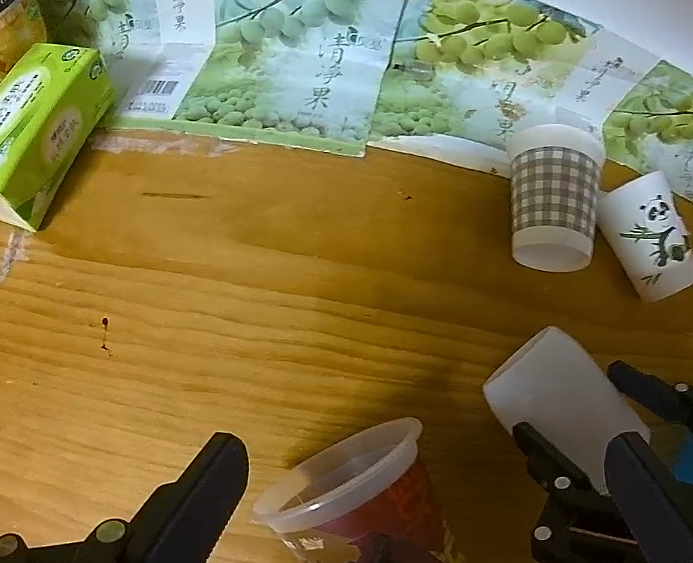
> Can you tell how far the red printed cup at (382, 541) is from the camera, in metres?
~0.144 m
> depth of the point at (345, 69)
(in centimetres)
~33.4 cm
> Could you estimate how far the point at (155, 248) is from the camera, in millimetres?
~263 mm
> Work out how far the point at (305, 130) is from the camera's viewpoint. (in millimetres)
~306 mm
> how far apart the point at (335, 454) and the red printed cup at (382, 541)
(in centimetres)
~6.3 cm
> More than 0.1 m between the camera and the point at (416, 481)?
yes
